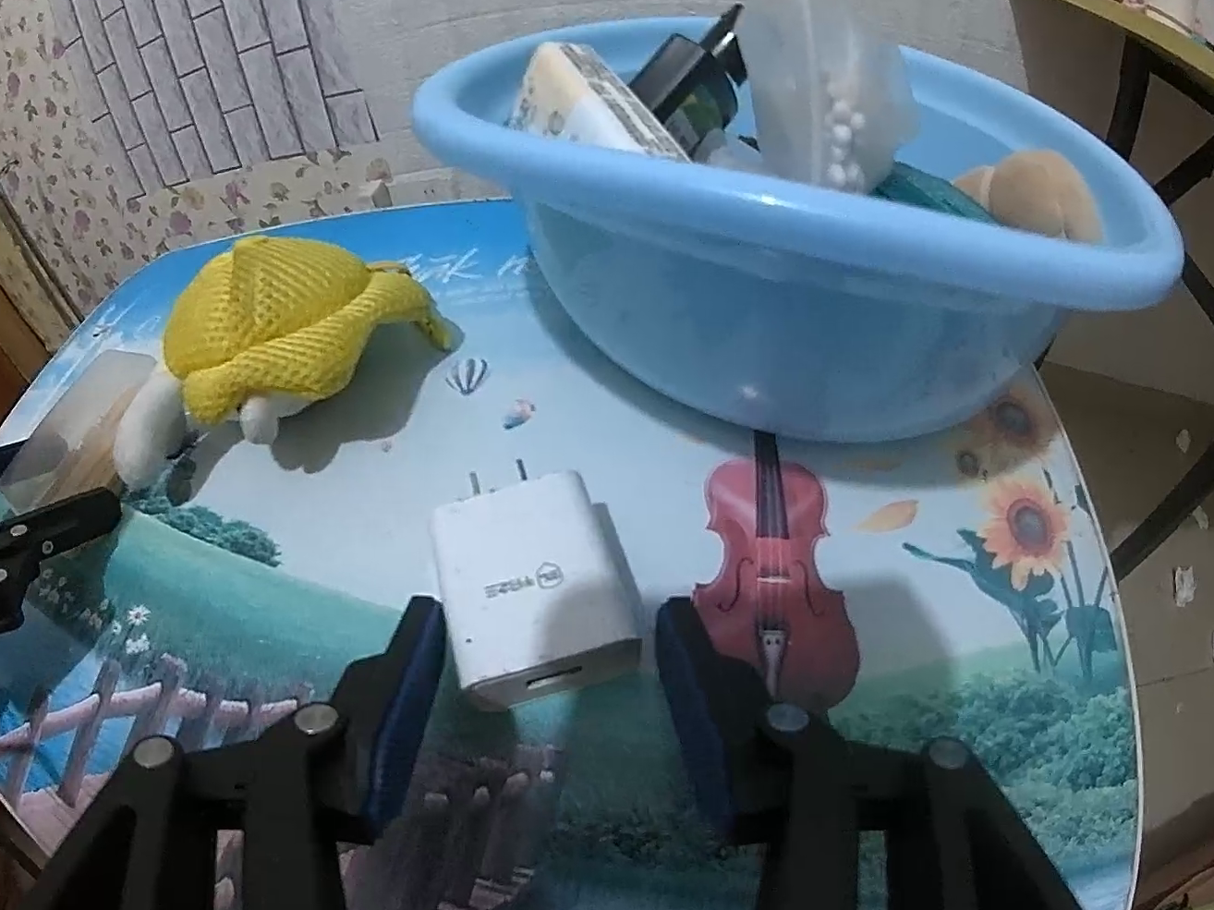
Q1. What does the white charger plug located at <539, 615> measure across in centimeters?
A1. 3.7 centimeters

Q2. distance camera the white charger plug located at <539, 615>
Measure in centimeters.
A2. 11.2 centimeters

